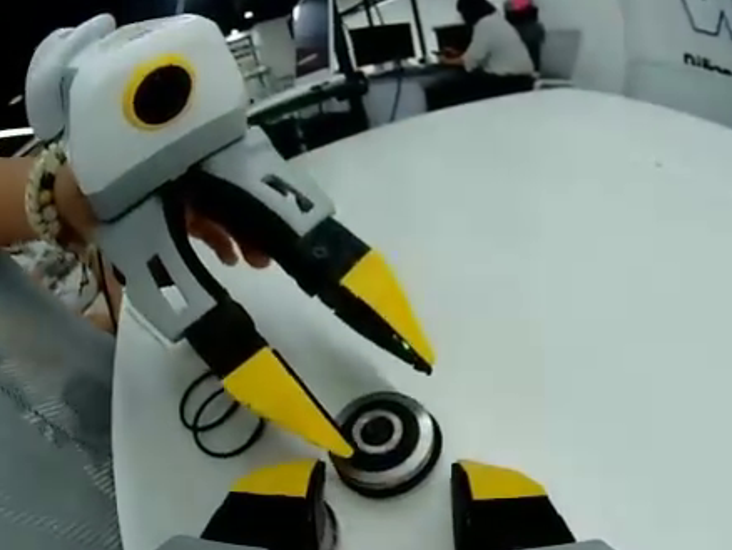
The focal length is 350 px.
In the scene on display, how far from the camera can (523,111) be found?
1.974ft

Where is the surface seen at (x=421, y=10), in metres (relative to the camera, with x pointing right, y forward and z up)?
(0.572, 3.152, 3.001)

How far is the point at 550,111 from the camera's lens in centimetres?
58.6

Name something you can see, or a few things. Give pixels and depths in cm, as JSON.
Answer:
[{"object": "wheel", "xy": [381, 440], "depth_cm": 12.0}]

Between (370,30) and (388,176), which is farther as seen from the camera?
(370,30)

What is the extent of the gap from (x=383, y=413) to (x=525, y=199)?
0.24 m

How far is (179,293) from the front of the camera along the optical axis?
117 millimetres

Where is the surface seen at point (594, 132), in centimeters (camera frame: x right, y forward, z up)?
(34.8, 43.3, 22.6)

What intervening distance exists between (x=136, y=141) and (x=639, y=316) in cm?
24.5

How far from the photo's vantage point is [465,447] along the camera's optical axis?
0.419 feet

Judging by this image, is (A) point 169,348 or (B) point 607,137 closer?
(A) point 169,348

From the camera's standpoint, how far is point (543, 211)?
26.4cm

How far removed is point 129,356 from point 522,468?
27.3 centimetres

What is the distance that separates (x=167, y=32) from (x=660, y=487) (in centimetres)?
24.1

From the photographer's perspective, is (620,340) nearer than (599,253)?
Yes

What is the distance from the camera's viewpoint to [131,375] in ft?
0.69

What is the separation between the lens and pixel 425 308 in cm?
20.2

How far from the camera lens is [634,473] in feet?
0.30
